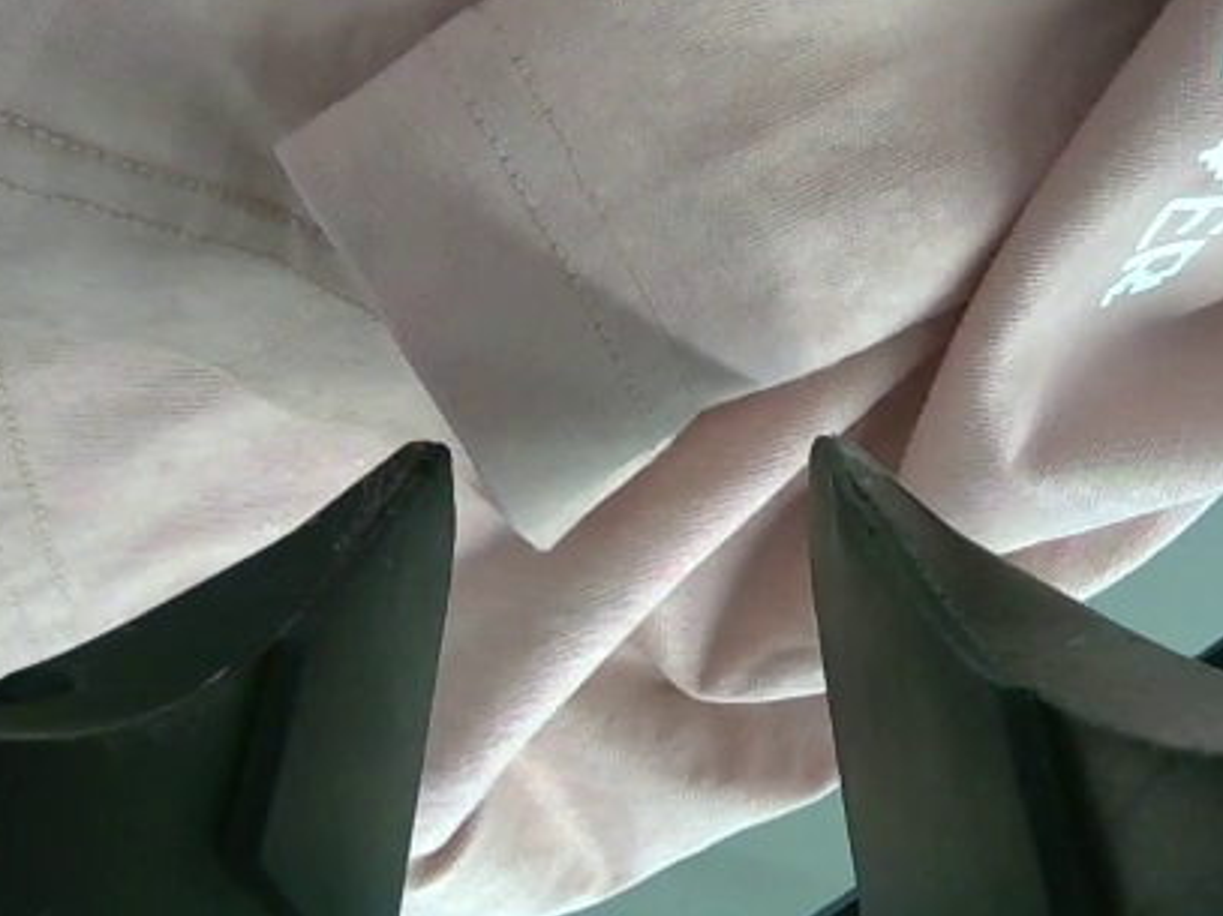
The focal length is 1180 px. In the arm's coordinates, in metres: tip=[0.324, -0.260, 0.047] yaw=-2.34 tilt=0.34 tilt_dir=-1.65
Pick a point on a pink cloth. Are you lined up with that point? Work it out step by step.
Pink cloth: at (773, 25)
Spot straight below the gripper: (617, 446)
Offset right in the image: about 0.021 m
Offset up in the image: about 0.051 m
Image right, in the arm's axes = (cos(yaw), sin(yaw)) = (cos(-2.34), sin(-2.34)) = (-0.696, -0.718)
Image up, in the arm's axes = (-sin(yaw), cos(yaw)) = (0.718, -0.696)
Move = offset right * image right + offset up * image up = 0.021 * (-0.696, -0.718) + 0.051 * (0.718, -0.696) = (0.022, -0.051) m
Goal = tip + move = (0.324, -0.260) + (0.022, -0.051) = (0.346, -0.311) m
Distance to move = sqrt(0.022^2 + (-0.051)^2) = 0.056 m
Lined up (within 0.02 m)? 0.056 >= 0.02, so no
